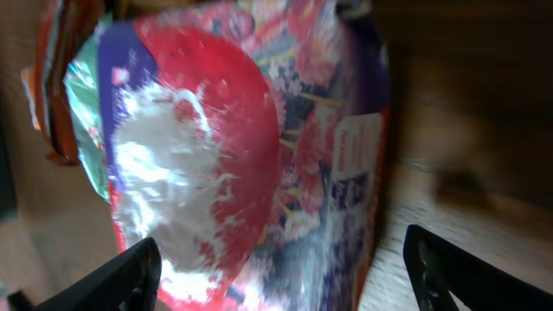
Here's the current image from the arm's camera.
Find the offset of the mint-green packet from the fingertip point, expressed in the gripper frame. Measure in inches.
4.1 inches left / 1.9 inches up / 3.2 inches forward

